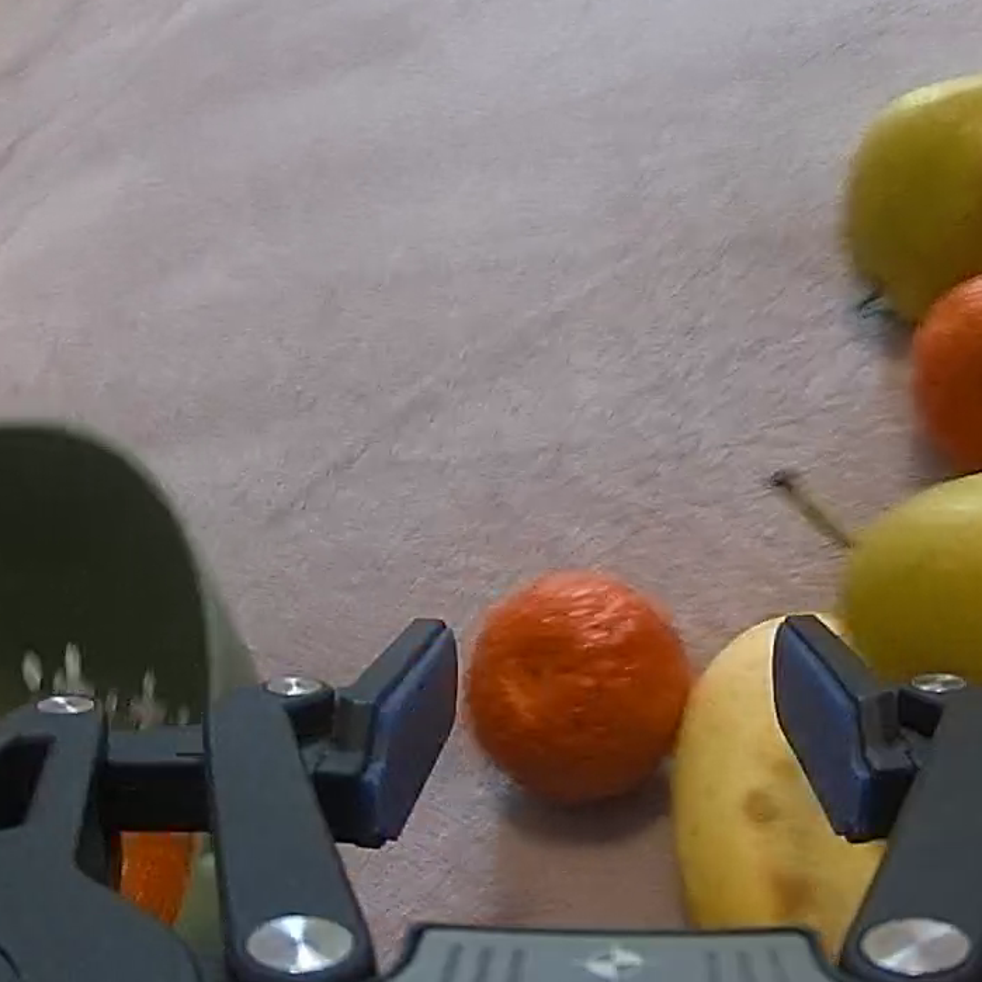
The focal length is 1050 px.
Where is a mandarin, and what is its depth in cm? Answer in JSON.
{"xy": [579, 687], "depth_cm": 19.2}
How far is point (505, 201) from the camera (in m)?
0.360
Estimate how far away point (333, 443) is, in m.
0.300
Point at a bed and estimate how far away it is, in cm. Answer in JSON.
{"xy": [467, 45], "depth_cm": 45.5}
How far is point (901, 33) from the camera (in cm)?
36.4
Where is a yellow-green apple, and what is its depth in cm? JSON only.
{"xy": [961, 195], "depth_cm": 23.8}
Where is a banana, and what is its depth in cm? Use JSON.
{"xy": [755, 804], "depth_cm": 17.1}
